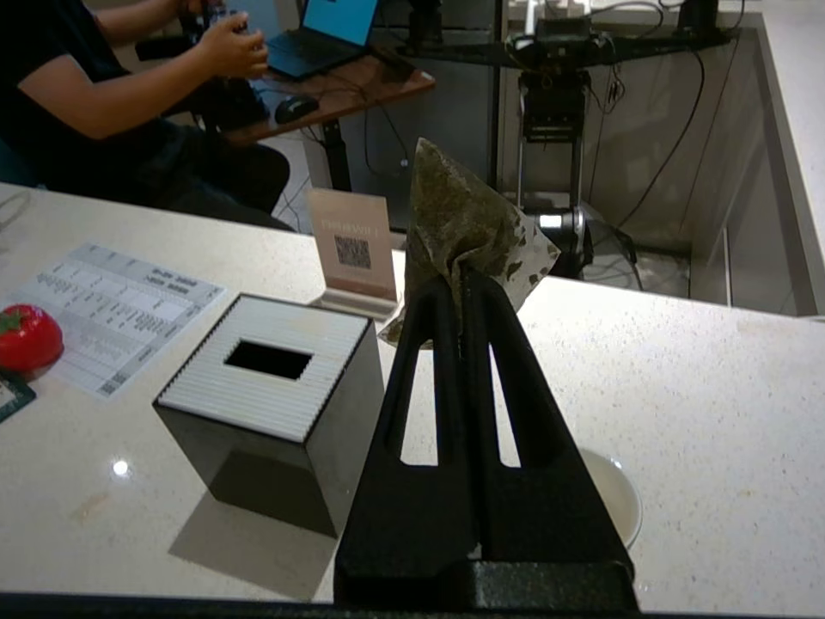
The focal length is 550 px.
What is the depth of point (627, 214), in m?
1.739
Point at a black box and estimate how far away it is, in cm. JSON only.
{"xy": [272, 405], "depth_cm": 41.5}
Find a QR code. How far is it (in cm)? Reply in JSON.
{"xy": [351, 249], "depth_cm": 65.5}
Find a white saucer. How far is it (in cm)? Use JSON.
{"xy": [615, 489], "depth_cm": 41.5}
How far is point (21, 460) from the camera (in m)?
0.578
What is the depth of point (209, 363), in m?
0.454
